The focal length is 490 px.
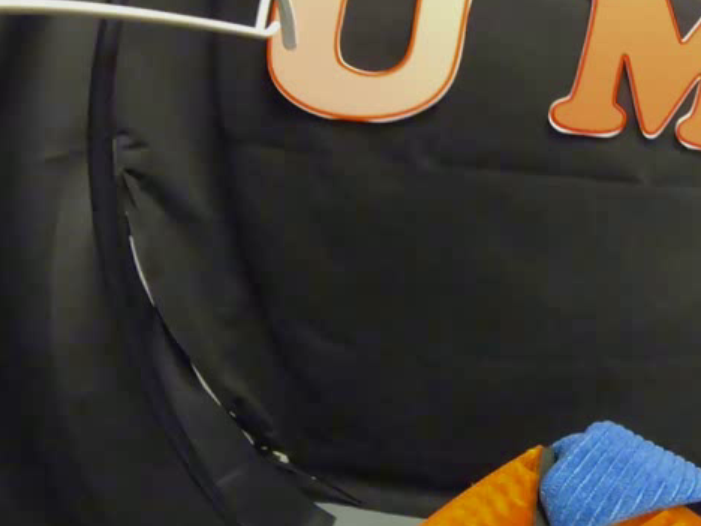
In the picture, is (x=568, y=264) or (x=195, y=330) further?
(x=195, y=330)

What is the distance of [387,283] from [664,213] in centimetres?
45.2

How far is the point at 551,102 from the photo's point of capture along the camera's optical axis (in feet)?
1.84

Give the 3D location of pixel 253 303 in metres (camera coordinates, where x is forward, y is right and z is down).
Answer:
(0.824, -0.173, 0.078)

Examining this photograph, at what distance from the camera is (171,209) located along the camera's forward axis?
0.75m

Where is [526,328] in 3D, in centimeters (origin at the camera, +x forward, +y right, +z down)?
(74.6, 28.4, 12.7)

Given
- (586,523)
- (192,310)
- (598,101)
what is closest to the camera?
(586,523)

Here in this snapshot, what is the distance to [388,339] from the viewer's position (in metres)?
0.81

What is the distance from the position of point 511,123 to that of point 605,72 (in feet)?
0.50

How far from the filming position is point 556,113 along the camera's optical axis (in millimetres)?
556

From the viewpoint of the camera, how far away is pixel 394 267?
0.73 metres

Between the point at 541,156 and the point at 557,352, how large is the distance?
39.9 centimetres

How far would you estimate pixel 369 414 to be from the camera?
908 millimetres

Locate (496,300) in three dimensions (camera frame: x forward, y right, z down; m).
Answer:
(0.728, 0.227, 0.068)

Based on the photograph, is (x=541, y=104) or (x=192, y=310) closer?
(x=541, y=104)

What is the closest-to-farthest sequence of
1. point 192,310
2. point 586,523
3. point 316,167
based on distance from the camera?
point 586,523
point 316,167
point 192,310

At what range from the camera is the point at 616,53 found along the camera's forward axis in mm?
503

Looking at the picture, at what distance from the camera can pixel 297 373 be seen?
86.5cm

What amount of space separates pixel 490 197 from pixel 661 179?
0.863ft

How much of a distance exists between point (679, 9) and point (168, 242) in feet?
2.90

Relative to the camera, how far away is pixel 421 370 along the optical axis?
0.83 meters

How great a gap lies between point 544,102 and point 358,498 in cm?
104.6

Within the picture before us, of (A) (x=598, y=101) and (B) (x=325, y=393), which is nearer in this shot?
(A) (x=598, y=101)
